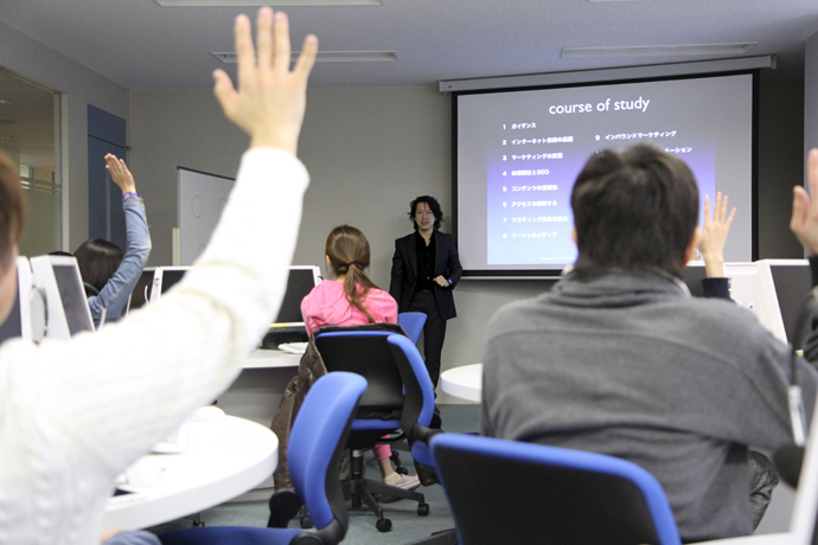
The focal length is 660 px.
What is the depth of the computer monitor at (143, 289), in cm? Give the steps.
Opposite edges: (151, 267), (135, 309)
Actual span ≈ 25.2 cm
Span in pixels = √((151 − 135)² + (309 − 267)²) = 45 px
Distance from the camera = focal length × actual span ÷ span in pixels = 660 × 25.2 ÷ 45 = 369.6 cm
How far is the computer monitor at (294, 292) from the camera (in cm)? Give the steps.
Opposite edges: (307, 265), (289, 326)
Actual span ≈ 34.1 cm
Span in pixels = √((307 − 289)² + (326 − 265)²) = 64 px
Distance from the camera = focal length × actual span ÷ span in pixels = 660 × 34.1 ÷ 64 = 351.7 cm
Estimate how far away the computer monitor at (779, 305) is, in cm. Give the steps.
Opposite edges: (777, 259), (788, 342)
Actual span ≈ 30.8 cm
Span in pixels = √((788 − 777)² + (342 − 259)²) = 84 px
Distance from the camera = focal length × actual span ÷ span in pixels = 660 × 30.8 ÷ 84 = 242.0 cm
